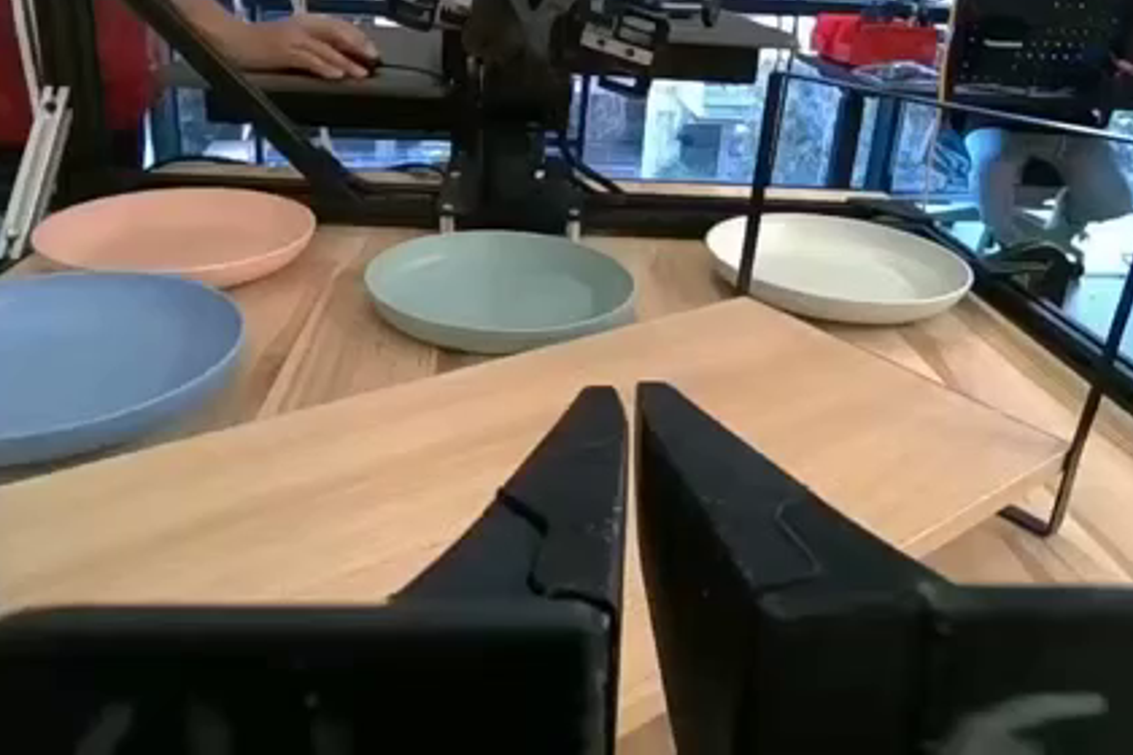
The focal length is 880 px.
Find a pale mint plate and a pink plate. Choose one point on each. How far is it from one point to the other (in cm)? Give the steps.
Pale mint plate: pixel (492, 292), depth ≈ 63.1 cm
Pink plate: pixel (217, 238), depth ≈ 70.1 cm
Offset across the image ≈ 22.9 cm
Depth offset = 70.1 − 63.1 = 7.0 cm
Straight-line distance = √(offset across the image² + depth offset²) = √(22.9² + 7.0²) = 23.9 cm
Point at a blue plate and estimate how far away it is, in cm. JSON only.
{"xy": [98, 349], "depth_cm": 49.7}
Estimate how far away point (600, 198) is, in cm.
80.4
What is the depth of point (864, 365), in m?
0.452
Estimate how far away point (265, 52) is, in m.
1.076
